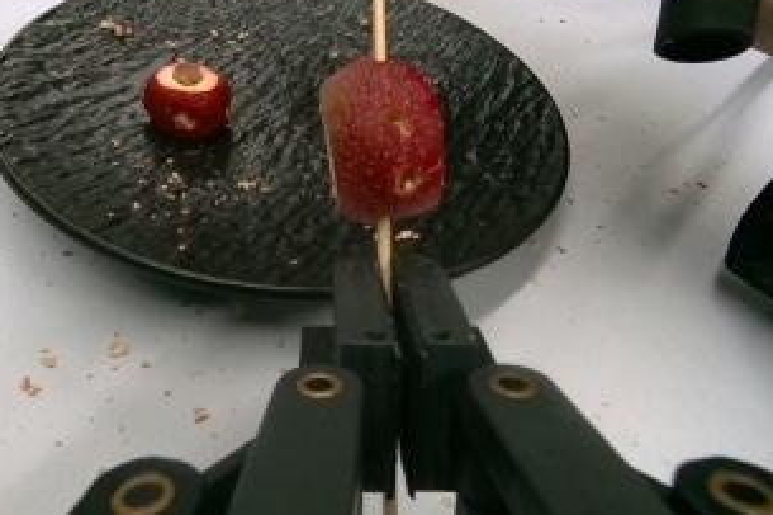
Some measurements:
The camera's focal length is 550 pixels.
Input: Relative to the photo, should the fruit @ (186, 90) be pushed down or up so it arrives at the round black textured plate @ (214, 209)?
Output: down
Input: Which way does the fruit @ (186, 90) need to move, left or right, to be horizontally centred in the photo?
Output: right
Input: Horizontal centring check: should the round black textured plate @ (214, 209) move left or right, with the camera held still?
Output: right
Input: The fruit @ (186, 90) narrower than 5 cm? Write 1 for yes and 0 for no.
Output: 1
